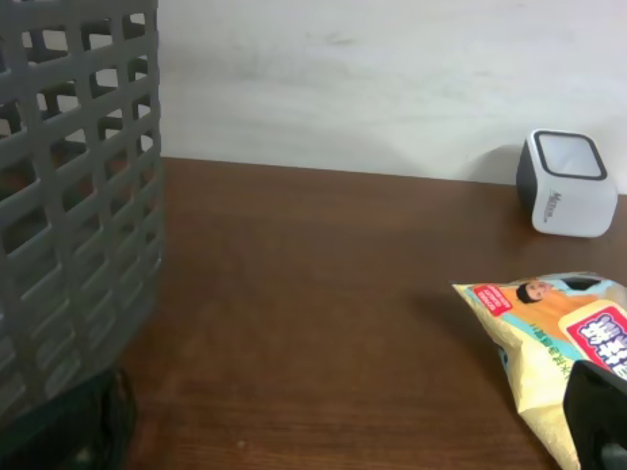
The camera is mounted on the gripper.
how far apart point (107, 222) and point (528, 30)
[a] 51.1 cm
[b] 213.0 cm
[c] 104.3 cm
a
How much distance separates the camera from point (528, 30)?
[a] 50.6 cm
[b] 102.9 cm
a
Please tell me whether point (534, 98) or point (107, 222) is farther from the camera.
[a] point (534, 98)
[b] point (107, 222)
a
